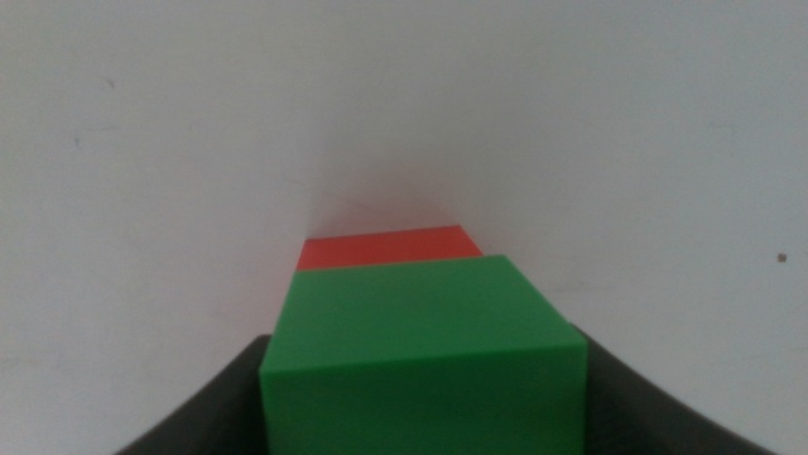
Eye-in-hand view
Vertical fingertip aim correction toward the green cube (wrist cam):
up
